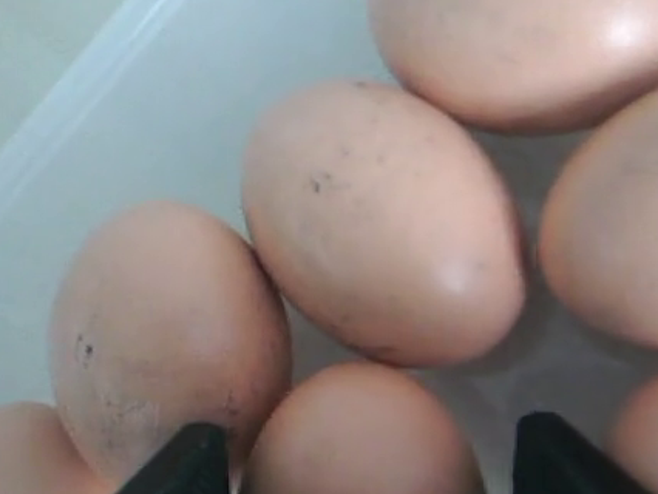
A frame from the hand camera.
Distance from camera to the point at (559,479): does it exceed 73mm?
Yes.
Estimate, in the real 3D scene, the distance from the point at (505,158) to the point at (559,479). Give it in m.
0.080m.
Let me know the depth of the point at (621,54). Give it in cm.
11.6cm.
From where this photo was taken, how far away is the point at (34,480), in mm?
136mm.
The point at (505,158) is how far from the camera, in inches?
6.2in.
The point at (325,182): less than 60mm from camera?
No.
